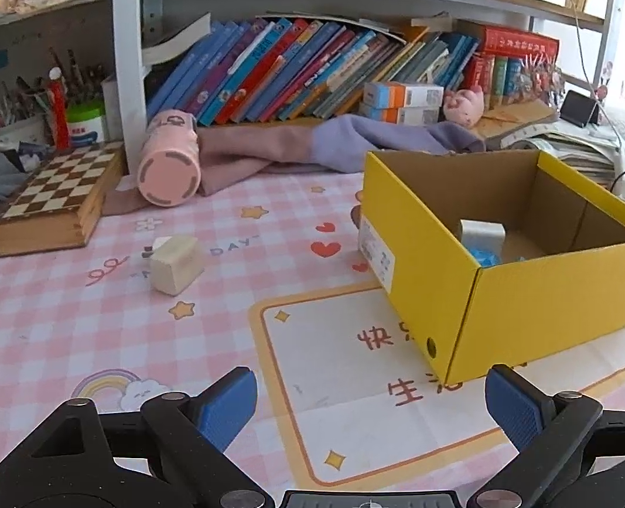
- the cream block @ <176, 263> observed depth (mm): 405
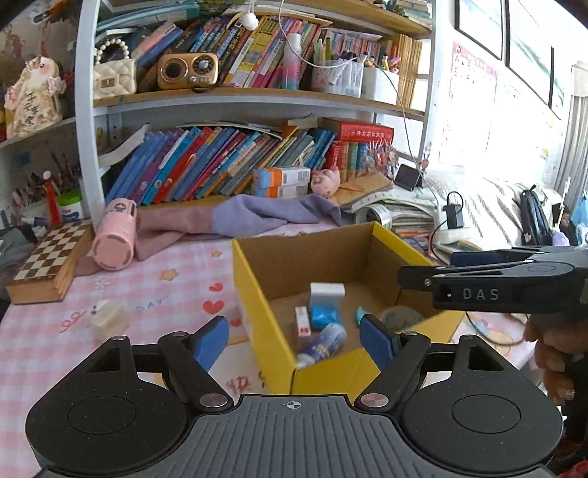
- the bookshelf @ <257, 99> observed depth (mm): 588
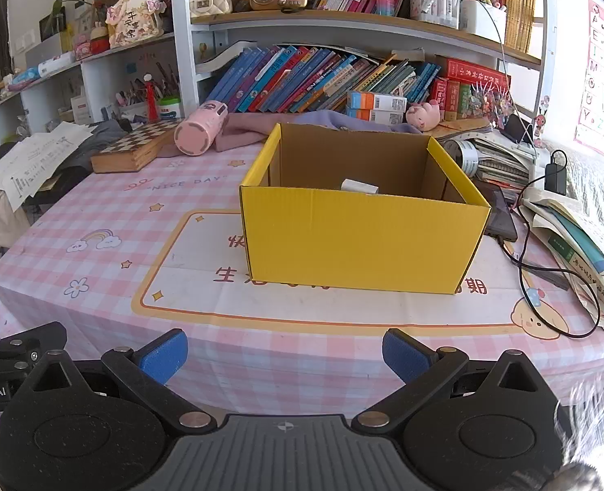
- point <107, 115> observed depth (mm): 827
